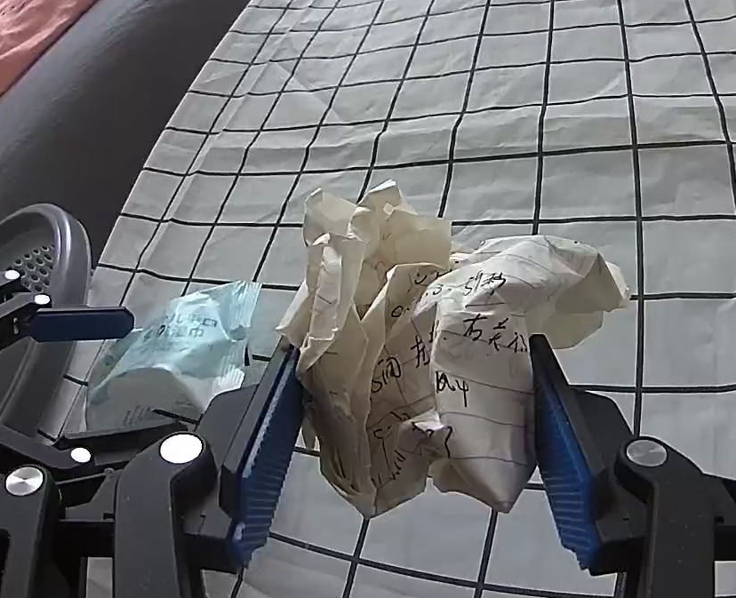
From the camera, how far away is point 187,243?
31.6cm

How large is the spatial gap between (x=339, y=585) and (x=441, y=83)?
0.896 feet

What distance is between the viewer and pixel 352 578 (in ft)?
0.611

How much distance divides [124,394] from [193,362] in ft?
0.137

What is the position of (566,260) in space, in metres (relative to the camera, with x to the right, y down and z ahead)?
(0.042, -0.007, 0.111)

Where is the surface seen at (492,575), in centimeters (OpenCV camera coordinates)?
(4.0, 9.7, 16.9)

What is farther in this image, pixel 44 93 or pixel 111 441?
pixel 44 93

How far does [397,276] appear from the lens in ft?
0.372

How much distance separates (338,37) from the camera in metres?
0.383

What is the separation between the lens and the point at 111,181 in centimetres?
59.2

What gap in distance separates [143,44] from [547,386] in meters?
0.693

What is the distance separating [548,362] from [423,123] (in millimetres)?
223

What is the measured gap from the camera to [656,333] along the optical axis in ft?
0.616

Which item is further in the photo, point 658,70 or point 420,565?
point 658,70

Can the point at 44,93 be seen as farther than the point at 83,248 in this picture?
Yes

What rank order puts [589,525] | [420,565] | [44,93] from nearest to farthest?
[589,525], [420,565], [44,93]

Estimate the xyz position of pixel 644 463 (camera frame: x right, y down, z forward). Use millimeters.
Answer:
(41, 27, 73)

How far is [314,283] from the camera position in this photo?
0.115 metres

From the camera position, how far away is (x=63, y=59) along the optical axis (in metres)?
0.568

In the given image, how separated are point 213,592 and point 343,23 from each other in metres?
0.395

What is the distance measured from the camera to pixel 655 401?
0.578 ft

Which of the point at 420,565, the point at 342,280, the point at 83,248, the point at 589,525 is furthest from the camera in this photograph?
the point at 83,248

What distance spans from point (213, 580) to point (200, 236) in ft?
0.640
